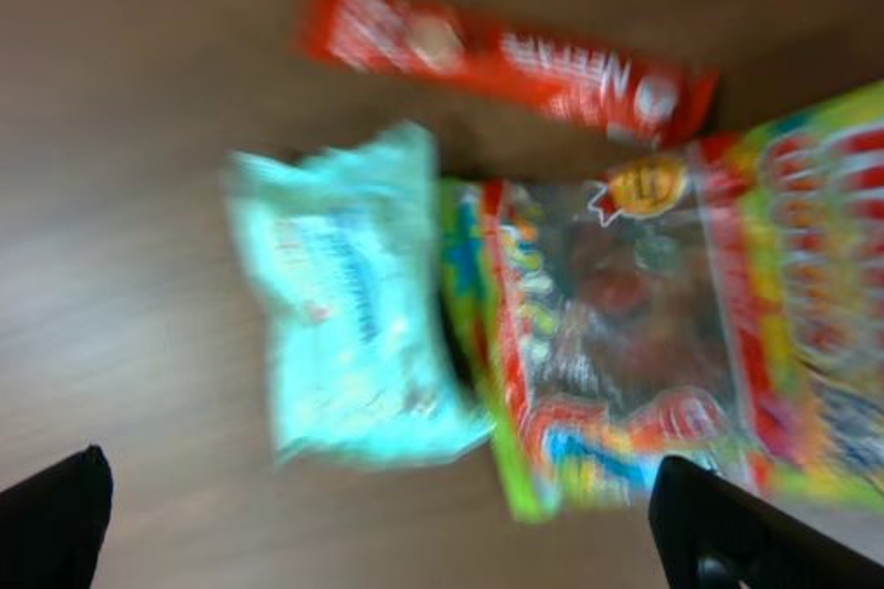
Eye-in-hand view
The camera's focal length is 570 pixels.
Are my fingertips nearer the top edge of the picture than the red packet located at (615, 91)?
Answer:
no
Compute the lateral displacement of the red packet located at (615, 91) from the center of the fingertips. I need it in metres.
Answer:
right by 0.092 m
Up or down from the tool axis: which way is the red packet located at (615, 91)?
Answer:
up
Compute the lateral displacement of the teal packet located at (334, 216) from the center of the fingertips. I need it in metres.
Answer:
left by 0.018 m
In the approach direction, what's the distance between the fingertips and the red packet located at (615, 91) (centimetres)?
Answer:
16.2 cm
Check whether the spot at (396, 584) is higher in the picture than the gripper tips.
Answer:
no
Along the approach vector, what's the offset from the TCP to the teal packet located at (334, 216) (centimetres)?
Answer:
13.4 cm
